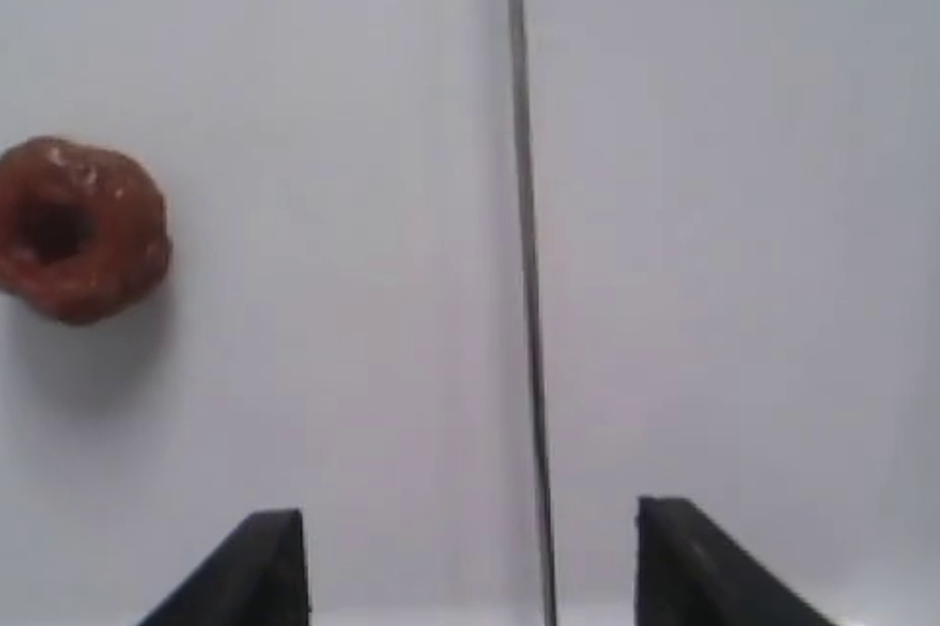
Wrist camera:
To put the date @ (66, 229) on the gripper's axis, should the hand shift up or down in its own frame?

up

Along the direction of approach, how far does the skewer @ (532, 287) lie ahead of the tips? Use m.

0.041

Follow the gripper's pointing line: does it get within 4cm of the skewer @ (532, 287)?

yes

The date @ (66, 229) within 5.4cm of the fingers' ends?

no

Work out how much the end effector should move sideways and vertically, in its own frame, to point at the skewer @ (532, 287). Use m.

right by 0.010 and up by 0.024

